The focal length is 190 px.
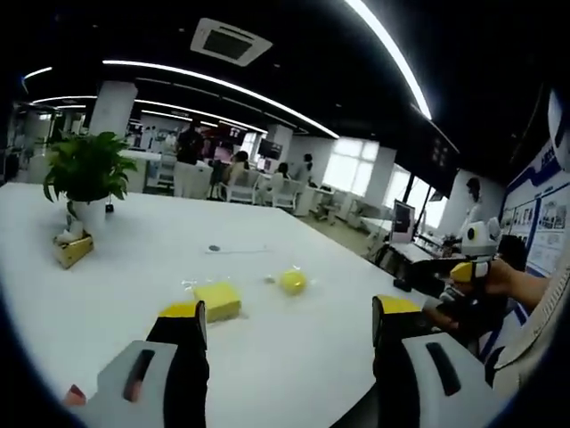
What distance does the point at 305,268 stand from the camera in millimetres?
661

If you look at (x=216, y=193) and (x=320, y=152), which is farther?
(x=320, y=152)

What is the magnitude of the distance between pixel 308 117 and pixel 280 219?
441.2 centimetres

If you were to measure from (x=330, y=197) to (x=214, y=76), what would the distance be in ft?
13.840

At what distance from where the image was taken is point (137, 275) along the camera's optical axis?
13.08 inches

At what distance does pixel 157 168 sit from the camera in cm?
249.4

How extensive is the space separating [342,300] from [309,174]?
3.565 meters

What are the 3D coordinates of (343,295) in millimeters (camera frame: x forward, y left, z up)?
(544, -175, -257)

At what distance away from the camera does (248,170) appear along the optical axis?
283.6 cm

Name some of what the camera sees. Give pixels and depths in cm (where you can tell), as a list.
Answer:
- square yellow block [217, 301]: 33.2 cm
- potted plant [87, 174]
- small box [71, 249]
- white tabletop [294, 357]: 28.8 cm
- rounder yellow sample [292, 283]: 48.6 cm

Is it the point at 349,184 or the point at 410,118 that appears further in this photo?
the point at 349,184

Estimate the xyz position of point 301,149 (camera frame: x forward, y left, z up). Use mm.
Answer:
(6533, -475, 2346)

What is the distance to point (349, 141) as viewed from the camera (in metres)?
5.445

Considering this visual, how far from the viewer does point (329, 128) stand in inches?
206.69

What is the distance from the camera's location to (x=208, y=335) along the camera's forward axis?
0.918ft

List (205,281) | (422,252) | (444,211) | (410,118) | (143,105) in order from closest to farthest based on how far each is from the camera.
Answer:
(205,281)
(410,118)
(422,252)
(444,211)
(143,105)

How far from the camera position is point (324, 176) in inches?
234.49

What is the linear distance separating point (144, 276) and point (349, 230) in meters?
4.815
